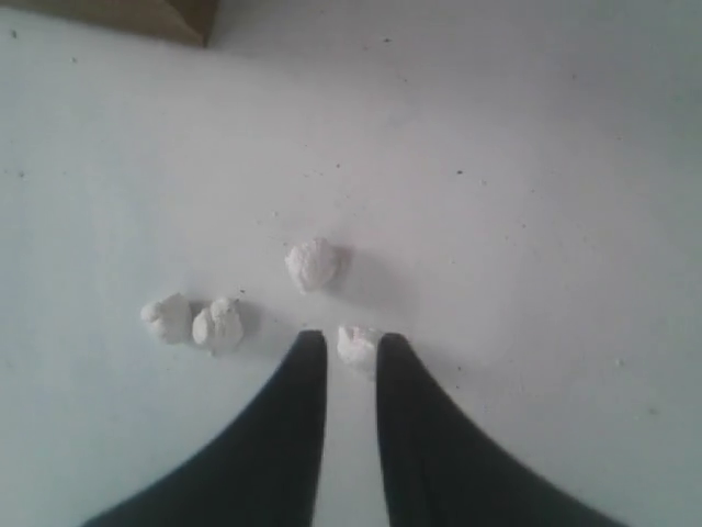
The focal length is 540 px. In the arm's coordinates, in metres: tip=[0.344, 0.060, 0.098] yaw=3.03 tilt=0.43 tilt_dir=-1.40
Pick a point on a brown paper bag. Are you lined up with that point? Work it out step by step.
Brown paper bag: pixel (183, 21)
Going straight down, the gripper lands at: (372, 334)
Error right in the picture ≈ -0.072 m
Error up in the picture ≈ 0.116 m
Picture right, in the arm's axes = (cos(yaw), sin(yaw)) = (cos(3.03), sin(3.03)) = (-0.994, 0.111)
Picture up, in the arm's axes = (-sin(yaw), cos(yaw)) = (-0.111, -0.994)
Move = error right × picture right + error up × picture up = -0.072 × (-0.994, 0.111) + 0.116 × (-0.111, -0.994) = (0.059, -0.123) m
Goal = tip + move = (0.344, 0.060) + (0.059, -0.123) = (0.403, -0.063) m
Distance to move = √(0.059² + (-0.123)²) = 0.136 m
Lined up (within 0.02 m)? 0.136 ≥ 0.02, so no
